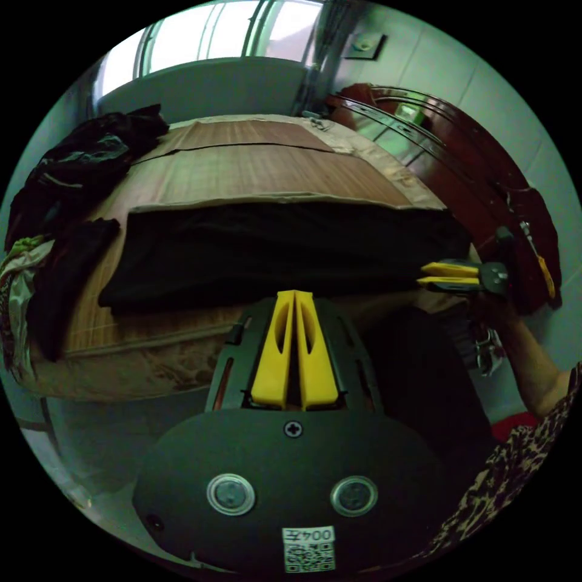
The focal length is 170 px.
[request] Answer this for the image: pixel <201, 365> closer to the camera than pixel <342, 227>?
[reply] yes
[request] What's the depth of pixel <183, 321> in this frame? Round it. Reply in plain English.
[reply] Around 27 centimeters.
[request] For my depth test, please say which of pixel <382, 313> and pixel <188, 348> is the farther object. Reply in plain English.
[reply] The more distant is pixel <382, 313>.
[request] Range to pixel <324, 187>? Round it. Reply in plain English.
[reply] Estimated at 58 centimeters.
[request] How far into the scene is pixel <228, 167>, counting from the camera? Round it. Reply in plain English.
[reply] About 54 centimeters from the camera.
